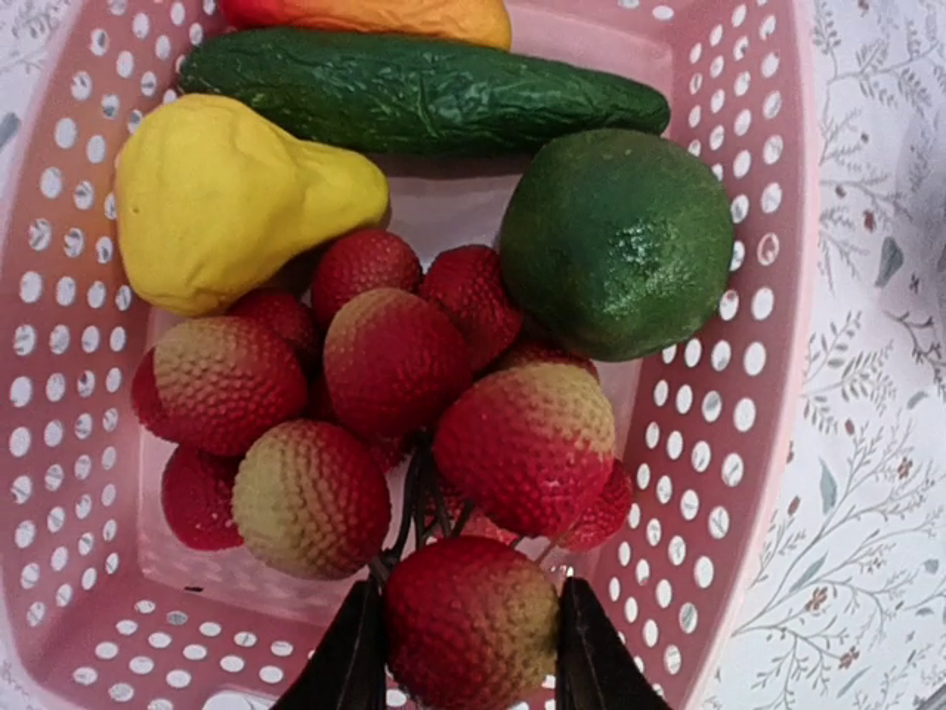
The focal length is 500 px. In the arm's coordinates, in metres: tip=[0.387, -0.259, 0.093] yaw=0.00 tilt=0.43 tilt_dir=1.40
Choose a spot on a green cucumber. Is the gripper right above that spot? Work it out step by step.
Green cucumber: at (356, 92)
Going straight down, the gripper lands at: (470, 603)
Error right in the image ≈ -0.029 m
Error up in the image ≈ 0.127 m
Image right, in the arm's axes = (cos(yaw), sin(yaw)) = (cos(0.00), sin(0.00)) = (1.000, 0.000)
Image up, in the arm's axes = (-sin(yaw), cos(yaw)) = (0.000, 1.000)
Move = error right · image right + error up · image up = -0.029 · (1.000, 0.000) + 0.127 · (0.000, 1.000) = (-0.029, 0.127) m
New position = tip + move = (0.387, -0.259) + (-0.029, 0.127) = (0.358, -0.132) m
Length of the move = √((-0.029)² + 0.127²) = 0.130 m
Lined up (within 0.02 m)? 0.130 ≥ 0.02, so no
